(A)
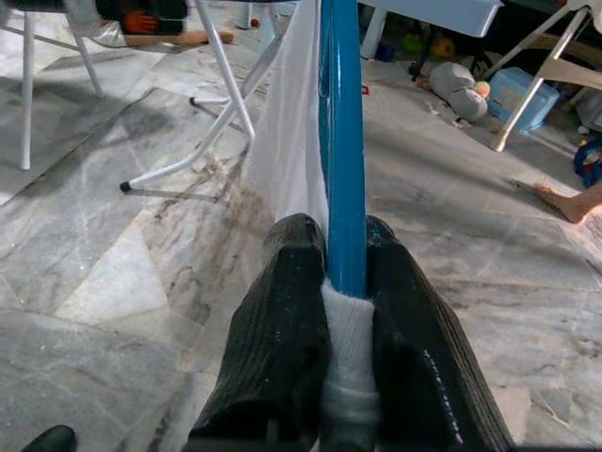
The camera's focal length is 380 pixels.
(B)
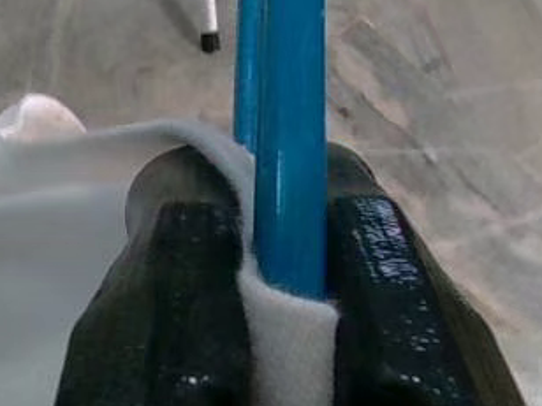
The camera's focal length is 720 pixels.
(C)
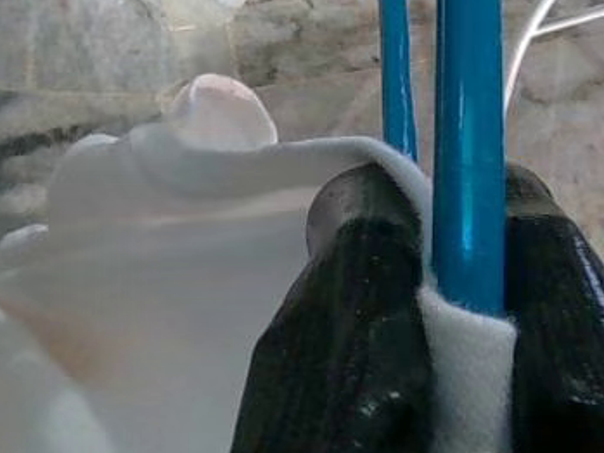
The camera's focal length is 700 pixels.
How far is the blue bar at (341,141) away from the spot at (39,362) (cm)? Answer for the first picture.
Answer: About 94.9 cm
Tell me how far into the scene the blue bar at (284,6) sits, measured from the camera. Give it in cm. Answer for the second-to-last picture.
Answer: About 7.6 cm
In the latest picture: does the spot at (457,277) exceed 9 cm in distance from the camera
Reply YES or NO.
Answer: NO
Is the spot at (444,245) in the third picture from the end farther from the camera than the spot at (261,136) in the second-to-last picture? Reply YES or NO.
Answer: YES
